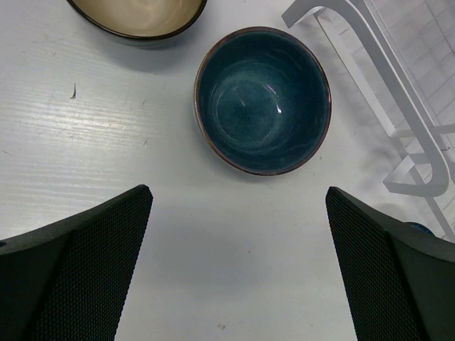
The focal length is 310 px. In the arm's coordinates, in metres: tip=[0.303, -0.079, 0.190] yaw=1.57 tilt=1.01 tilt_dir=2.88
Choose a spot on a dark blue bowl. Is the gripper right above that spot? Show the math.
Dark blue bowl: at (263, 94)
Going straight down, the gripper lands at: (178, 183)
Error right in the image ~ 0.089 m
Error up in the image ~ 0.101 m
Image right, in the arm's axes = (cos(yaw), sin(yaw)) = (cos(1.57), sin(1.57)) = (0.001, 1.000)
Image up, in the arm's axes = (-sin(yaw), cos(yaw)) = (-1.000, 0.001)
Move = error right * image right + error up * image up = 0.089 * (0.001, 1.000) + 0.101 * (-1.000, 0.001) = (-0.101, 0.089) m
Target = tip + move = (0.303, -0.079) + (-0.101, 0.089) = (0.202, 0.010) m
Length of the move = sqrt((-0.101)**2 + 0.089**2) = 0.135 m
Lined up (within 0.02 m)? 0.135 >= 0.02, so no
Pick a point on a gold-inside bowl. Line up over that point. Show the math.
Gold-inside bowl: at (138, 2)
Going straight down, the gripper lands at: (178, 183)
Error right in the image ~ -0.047 m
Error up in the image ~ 0.179 m
Image right, in the arm's axes = (cos(yaw), sin(yaw)) = (cos(1.57), sin(1.57)) = (0.001, 1.000)
Image up, in the arm's axes = (-sin(yaw), cos(yaw)) = (-1.000, 0.001)
Move = error right * image right + error up * image up = -0.047 * (0.001, 1.000) + 0.179 * (-1.000, 0.001) = (-0.179, -0.047) m
Target = tip + move = (0.303, -0.079) + (-0.179, -0.047) = (0.124, -0.126) m
Length of the move = sqrt((-0.179)**2 + (-0.047)**2) = 0.185 m
Lined up before the move (within 0.02 m)? 0.185 >= 0.02, so no
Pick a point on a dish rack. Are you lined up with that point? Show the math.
Dish rack: at (413, 31)
Going straight down, the gripper lands at: (178, 183)
Error right in the image ~ 0.330 m
Error up in the image ~ 0.224 m
Image right, in the arm's axes = (cos(yaw), sin(yaw)) = (cos(1.57), sin(1.57)) = (0.001, 1.000)
Image up, in the arm's axes = (-sin(yaw), cos(yaw)) = (-1.000, 0.001)
Move = error right * image right + error up * image up = 0.330 * (0.001, 1.000) + 0.224 * (-1.000, 0.001) = (-0.224, 0.330) m
Target = tip + move = (0.303, -0.079) + (-0.224, 0.330) = (0.079, 0.251) m
Length of the move = sqrt((-0.224)**2 + 0.330**2) = 0.399 m
Lined up (within 0.02 m)? 0.399 >= 0.02, so no
